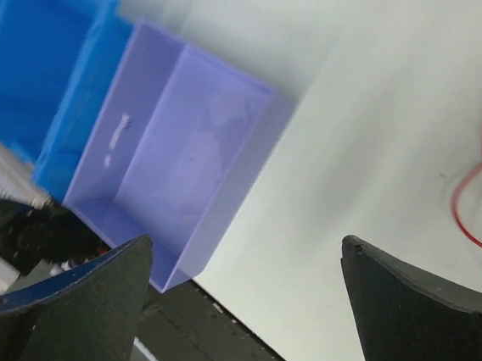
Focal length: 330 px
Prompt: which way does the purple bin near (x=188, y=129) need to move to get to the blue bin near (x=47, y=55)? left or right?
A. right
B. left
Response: B. left

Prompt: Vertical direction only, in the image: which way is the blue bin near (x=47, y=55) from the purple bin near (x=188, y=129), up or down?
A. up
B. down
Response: A. up

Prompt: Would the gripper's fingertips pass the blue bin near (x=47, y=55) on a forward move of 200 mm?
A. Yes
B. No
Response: B. No

